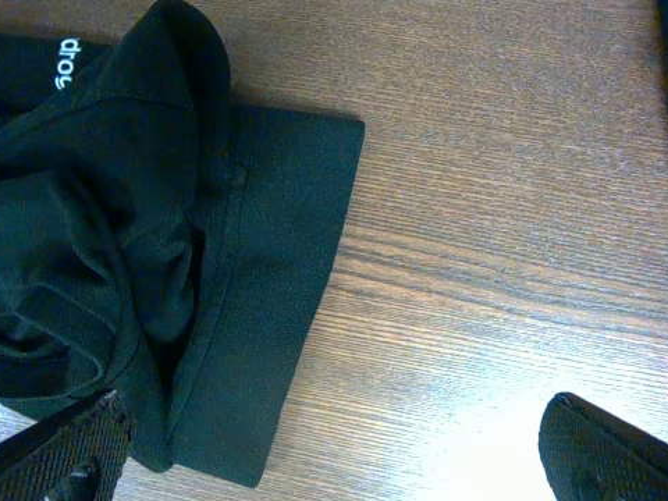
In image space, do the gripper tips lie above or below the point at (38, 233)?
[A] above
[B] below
B
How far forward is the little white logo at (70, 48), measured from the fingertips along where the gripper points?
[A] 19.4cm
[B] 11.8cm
A
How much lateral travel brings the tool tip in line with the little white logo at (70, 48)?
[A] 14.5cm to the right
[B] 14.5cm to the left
B
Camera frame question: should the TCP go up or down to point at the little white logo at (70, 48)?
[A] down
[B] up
B
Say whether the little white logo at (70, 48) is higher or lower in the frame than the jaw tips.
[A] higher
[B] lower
A
